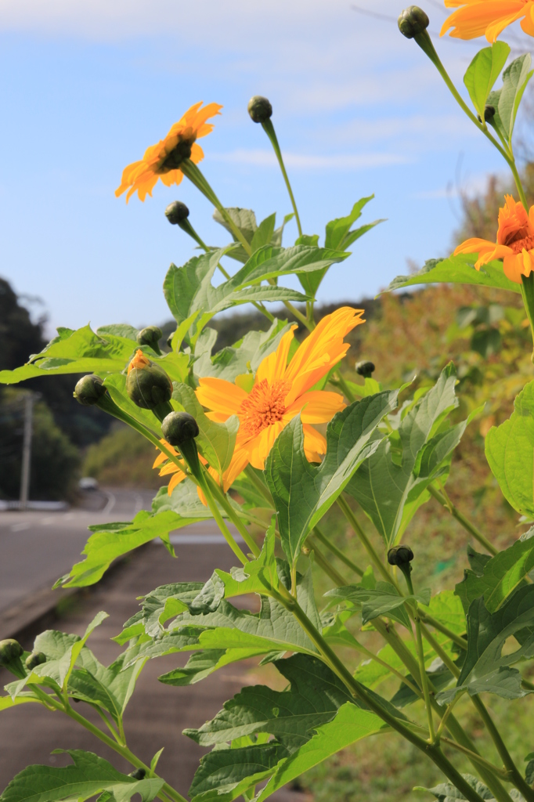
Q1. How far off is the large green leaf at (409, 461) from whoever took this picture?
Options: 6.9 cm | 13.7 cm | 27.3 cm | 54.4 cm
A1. 54.4 cm

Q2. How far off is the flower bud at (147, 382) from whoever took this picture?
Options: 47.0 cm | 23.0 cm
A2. 47.0 cm

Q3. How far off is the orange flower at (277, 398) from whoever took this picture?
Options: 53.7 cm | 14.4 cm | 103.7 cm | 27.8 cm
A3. 53.7 cm

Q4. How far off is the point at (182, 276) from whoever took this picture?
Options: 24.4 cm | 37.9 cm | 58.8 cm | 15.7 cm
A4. 58.8 cm

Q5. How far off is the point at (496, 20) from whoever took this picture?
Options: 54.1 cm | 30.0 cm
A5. 54.1 cm

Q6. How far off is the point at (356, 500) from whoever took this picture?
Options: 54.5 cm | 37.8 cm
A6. 54.5 cm

